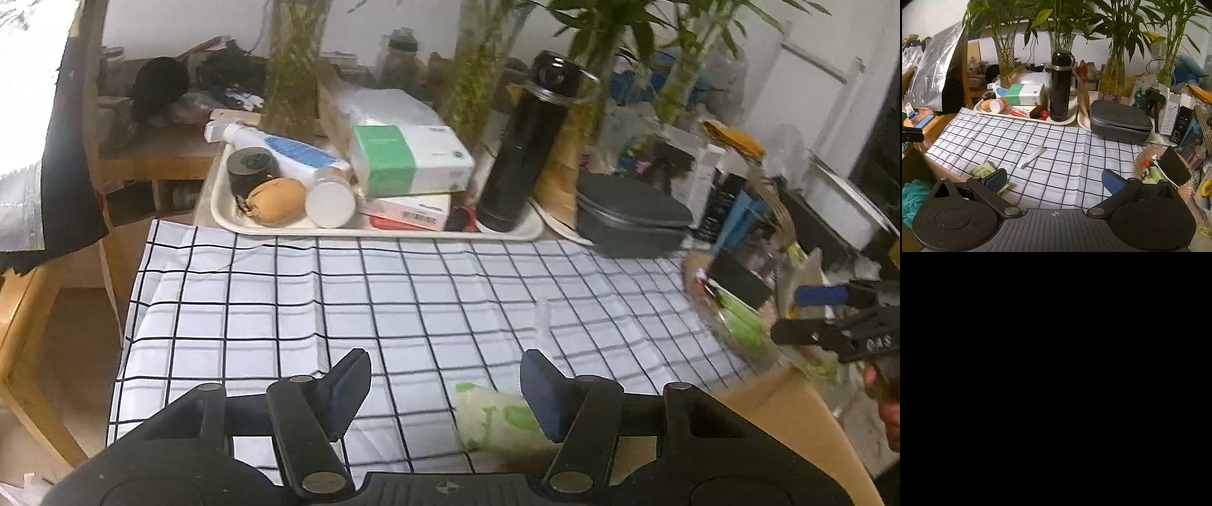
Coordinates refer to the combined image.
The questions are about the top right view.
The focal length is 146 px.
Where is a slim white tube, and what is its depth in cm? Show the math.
Pixel: (1032, 156)
Edges: (1017, 167), (1043, 146)
Span in the image = sqrt((1043 - 1017)^2 + (167 - 146)^2) = 33 px
Actual span: about 9.2 cm
Depth = focal length * actual span / span in the image = 146 * 9.2 / 33 = 40.7 cm
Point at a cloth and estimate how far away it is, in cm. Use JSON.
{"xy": [1066, 155], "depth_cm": 40.7}
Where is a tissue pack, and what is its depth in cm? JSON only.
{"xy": [1025, 94], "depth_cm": 49.2}
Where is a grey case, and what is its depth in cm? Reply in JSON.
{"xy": [1119, 122], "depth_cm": 39.4}
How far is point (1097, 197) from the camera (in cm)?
31.0
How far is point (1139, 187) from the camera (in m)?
0.07
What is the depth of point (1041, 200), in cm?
30.7
